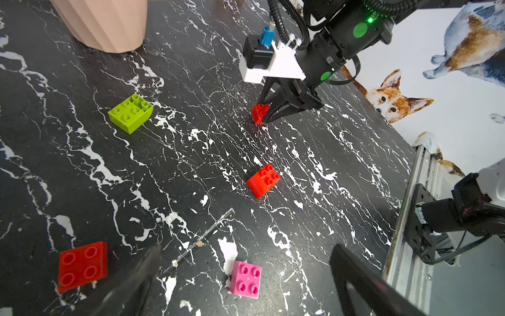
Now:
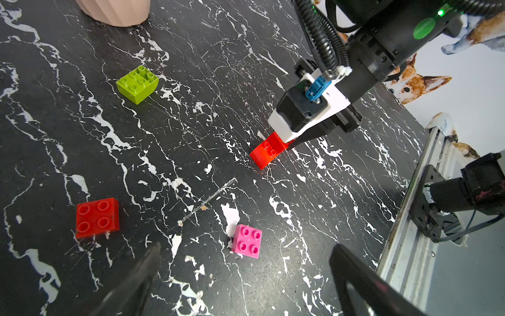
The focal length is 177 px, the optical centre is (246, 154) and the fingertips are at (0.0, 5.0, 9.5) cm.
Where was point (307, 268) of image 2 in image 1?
[308, 304]
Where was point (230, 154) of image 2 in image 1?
[227, 183]
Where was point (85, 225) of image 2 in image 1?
[69, 276]
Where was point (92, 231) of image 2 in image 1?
[77, 283]
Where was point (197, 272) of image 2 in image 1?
out of view
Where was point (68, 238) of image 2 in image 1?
[48, 291]
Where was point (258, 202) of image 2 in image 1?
[257, 233]
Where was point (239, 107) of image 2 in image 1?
[235, 132]
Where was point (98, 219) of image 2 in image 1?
[84, 269]
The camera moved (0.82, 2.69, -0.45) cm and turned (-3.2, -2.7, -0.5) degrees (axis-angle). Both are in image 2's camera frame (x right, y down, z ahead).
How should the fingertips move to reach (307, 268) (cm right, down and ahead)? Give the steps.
Same point in image 1: (308, 304)
Lens distortion: small, but non-square pixels can throw off triangulation
Depth ≈ 25.7 cm
Right of the camera ≈ 8.9 cm
Down from the camera ≈ 15.6 cm
From the fingertips = (right, down, depth) - fingertips = (8.9, 15.6, 25.7) - (0.0, 5.0, 9.5) = (8.9, 10.6, 16.2) cm
Would closing now pinch that exact spot? no
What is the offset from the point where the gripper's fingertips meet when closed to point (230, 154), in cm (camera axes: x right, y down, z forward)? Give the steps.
Same point in image 1: (227, 183)
Lens distortion: small, but non-square pixels can throw off triangulation
Depth ≈ 28.5 cm
Right of the camera = (x - centre x) · depth / focal length = (230 - 246) · 28.5 / 177 = -2.6 cm
Down from the camera = (y - centre y) · depth / focal length = (154 - 154) · 28.5 / 177 = 0.0 cm
From the fingertips = (right, down, depth) - fingertips = (-2.6, 0.0, 28.5) - (0.0, 5.0, 9.5) = (-2.6, -5.0, 19.0) cm
Would closing now pinch that exact spot? no
